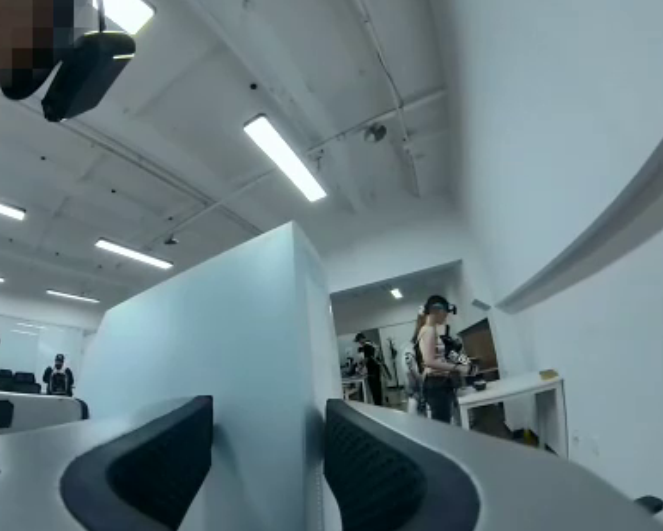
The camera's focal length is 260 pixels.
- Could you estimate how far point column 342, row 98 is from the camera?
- 2.21 m
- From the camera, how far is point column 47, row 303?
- 3.62 m
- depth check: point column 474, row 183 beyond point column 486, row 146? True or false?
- true
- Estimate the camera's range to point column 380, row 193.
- 3.67 m
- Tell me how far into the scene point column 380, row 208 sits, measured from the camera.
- 3.77 m
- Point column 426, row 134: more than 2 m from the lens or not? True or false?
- true
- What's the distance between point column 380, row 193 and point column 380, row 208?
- 0.22 m
